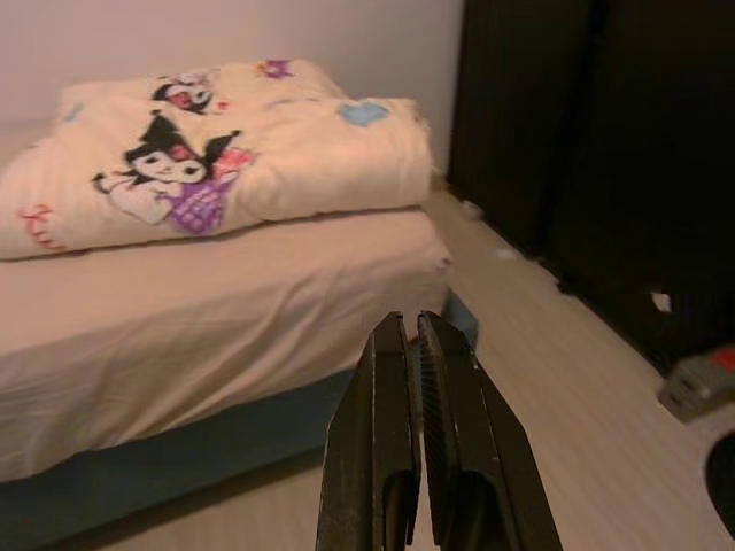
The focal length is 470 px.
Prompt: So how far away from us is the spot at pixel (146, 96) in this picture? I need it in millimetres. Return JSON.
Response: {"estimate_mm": 1036}

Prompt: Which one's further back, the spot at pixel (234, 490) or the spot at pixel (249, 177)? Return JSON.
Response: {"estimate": "spot at pixel (234, 490)"}

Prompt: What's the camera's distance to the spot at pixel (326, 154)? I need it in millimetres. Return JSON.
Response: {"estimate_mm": 698}

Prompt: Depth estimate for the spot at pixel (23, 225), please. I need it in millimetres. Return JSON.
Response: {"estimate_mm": 648}

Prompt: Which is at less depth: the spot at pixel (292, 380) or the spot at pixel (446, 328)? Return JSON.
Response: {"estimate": "spot at pixel (446, 328)"}

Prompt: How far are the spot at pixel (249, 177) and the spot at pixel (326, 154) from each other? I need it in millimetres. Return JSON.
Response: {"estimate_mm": 118}

